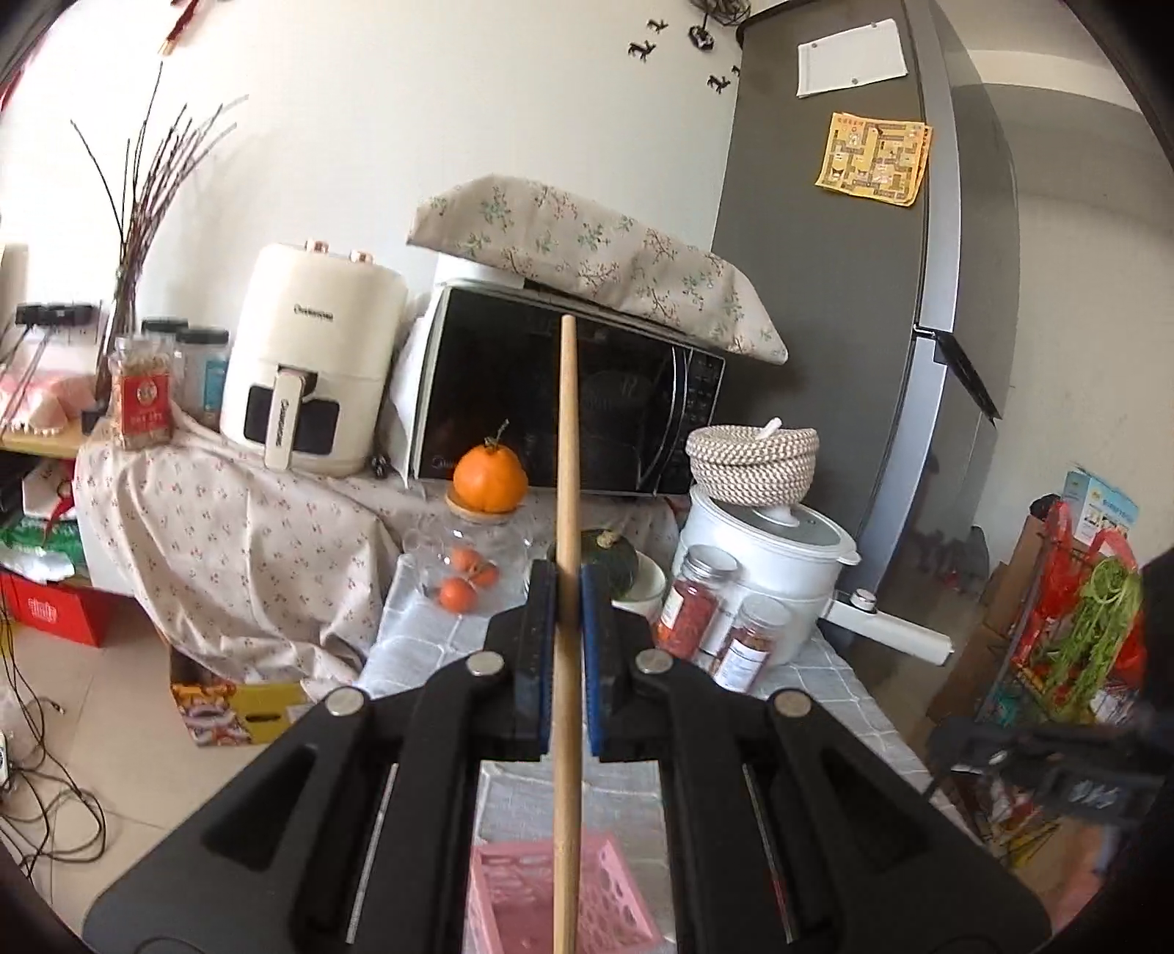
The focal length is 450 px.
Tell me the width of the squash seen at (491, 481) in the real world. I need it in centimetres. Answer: Best guess: 7.6 cm.
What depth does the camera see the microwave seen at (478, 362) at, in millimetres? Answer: About 523 mm from the camera.
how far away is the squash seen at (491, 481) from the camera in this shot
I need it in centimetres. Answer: Roughly 46.0 cm.
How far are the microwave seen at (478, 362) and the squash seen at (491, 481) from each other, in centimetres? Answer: Looks like 15.4 cm.
